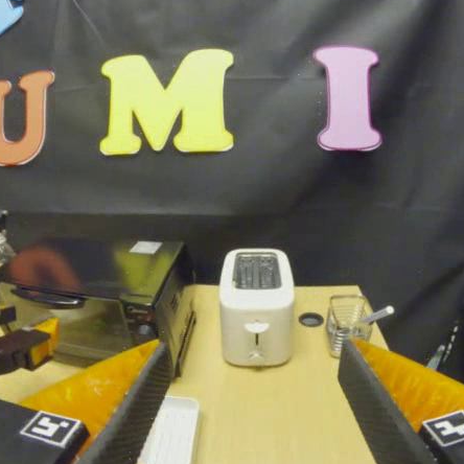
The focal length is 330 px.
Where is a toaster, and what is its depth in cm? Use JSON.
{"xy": [255, 270], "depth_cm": 57.7}
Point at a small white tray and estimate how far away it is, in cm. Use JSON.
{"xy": [171, 440], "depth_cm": 35.0}
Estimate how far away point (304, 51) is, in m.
0.704
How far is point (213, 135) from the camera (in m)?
0.774
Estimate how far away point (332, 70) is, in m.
0.701
